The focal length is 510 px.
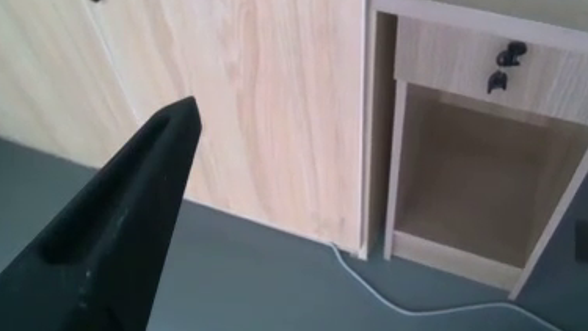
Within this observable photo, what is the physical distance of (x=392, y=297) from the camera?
0.99 meters

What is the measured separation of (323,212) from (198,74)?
0.33m

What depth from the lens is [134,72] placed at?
814 mm

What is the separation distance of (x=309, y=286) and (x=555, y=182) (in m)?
0.50

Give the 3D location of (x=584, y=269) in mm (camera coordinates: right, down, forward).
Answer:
(574, 207, 971)

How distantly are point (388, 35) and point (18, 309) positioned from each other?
1.966 feet

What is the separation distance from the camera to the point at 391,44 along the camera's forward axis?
2.140 feet

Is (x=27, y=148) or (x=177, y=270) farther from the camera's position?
(x=27, y=148)

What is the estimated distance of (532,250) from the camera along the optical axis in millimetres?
825

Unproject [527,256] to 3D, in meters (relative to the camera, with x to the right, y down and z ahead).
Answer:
(0.405, 0.159, 0.860)

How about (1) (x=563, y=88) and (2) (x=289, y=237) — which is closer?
(1) (x=563, y=88)

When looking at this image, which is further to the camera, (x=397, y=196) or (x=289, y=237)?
(x=289, y=237)

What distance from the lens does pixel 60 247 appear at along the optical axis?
9.1 cm

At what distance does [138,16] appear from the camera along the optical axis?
71.0cm

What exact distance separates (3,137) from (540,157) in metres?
1.15

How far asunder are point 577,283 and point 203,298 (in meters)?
0.73

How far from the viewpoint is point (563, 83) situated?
54.1 centimetres

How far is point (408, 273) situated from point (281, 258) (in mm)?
256

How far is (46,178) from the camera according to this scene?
3.972 feet

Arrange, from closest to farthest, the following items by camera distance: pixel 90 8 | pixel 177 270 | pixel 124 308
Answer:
pixel 124 308 < pixel 90 8 < pixel 177 270

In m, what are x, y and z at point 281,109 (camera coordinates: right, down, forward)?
(-0.016, -0.081, 0.743)

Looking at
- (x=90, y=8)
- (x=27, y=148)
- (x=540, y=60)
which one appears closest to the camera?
(x=540, y=60)

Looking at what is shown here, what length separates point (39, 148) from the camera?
3.802ft
